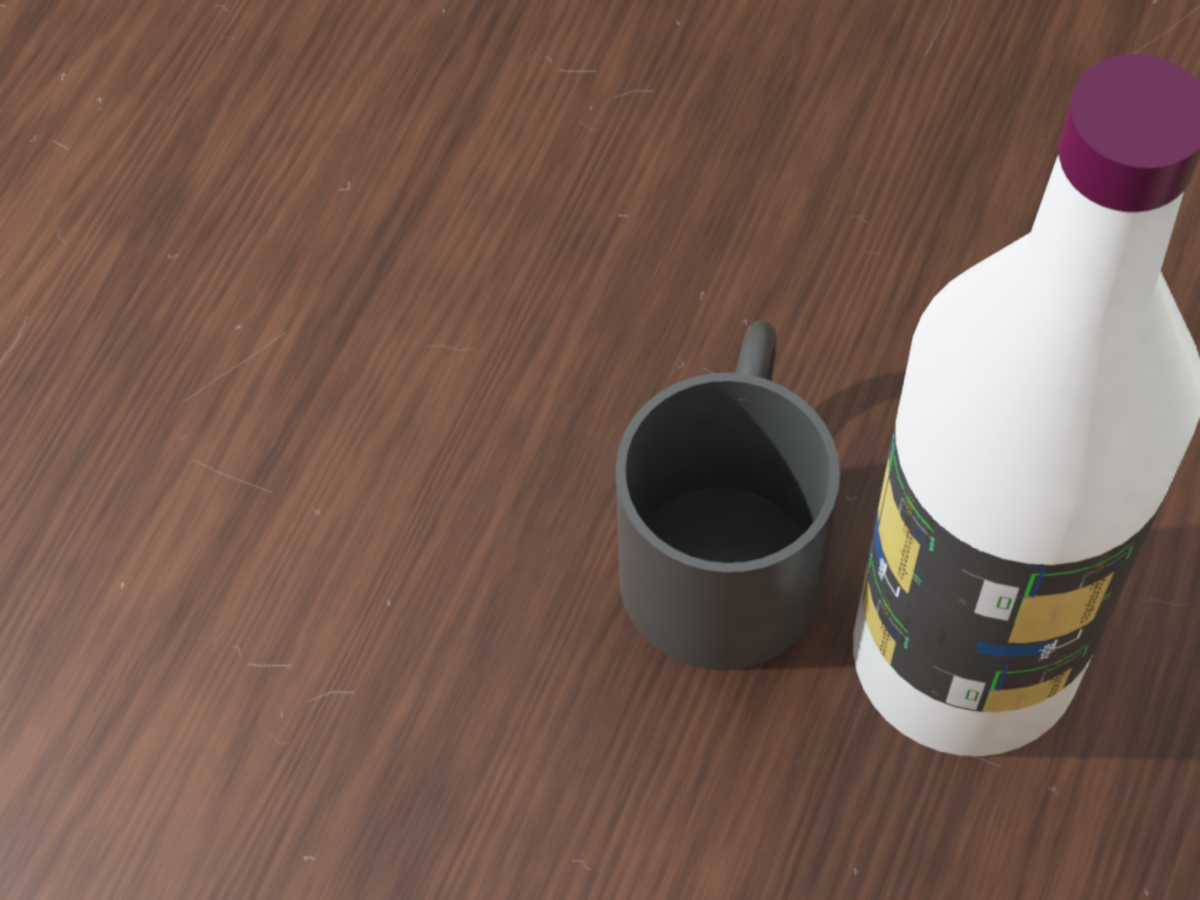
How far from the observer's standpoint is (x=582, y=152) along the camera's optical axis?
0.844m

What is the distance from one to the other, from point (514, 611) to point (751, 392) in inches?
4.56

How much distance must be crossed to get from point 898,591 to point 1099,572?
6.9cm

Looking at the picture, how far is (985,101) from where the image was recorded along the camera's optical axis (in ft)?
2.793

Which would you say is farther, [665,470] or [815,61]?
[815,61]

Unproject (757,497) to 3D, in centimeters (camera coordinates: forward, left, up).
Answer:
(77.1, -5.4, -1.6)

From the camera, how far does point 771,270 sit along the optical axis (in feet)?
2.685

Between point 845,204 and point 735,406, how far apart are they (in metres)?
0.142

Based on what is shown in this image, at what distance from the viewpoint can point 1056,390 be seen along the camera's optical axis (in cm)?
54.4

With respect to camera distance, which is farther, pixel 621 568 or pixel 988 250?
pixel 988 250

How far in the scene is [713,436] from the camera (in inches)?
29.13

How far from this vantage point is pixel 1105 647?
2.452 ft

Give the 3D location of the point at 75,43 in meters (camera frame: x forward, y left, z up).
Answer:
(0.873, 0.204, 0.158)

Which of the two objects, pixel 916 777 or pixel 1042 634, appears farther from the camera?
pixel 916 777

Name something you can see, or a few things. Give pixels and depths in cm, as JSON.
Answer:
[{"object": "bottle", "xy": [1037, 434], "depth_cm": 55.4}]

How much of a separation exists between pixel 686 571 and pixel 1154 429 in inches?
6.77

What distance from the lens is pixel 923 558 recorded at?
2.059 feet

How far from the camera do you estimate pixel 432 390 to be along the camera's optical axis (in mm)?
798
